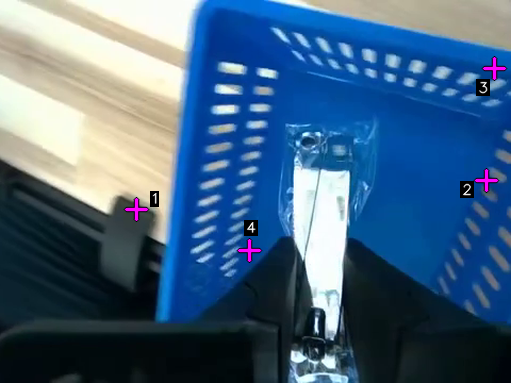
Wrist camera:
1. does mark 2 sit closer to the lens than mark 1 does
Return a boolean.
True
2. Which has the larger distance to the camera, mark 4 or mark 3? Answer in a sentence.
Mark 4 is the more distant one.
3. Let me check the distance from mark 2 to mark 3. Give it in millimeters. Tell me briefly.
Best guess: 70 millimetres.
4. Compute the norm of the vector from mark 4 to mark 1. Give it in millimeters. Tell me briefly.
Close to 70 millimetres.
